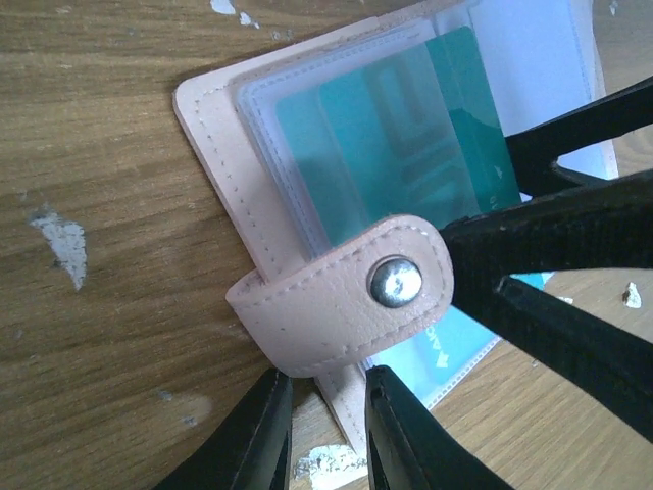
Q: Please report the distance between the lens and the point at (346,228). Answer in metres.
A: 0.094
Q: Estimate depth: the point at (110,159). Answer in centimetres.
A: 7.7
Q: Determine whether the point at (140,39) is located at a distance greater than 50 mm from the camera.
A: Yes.
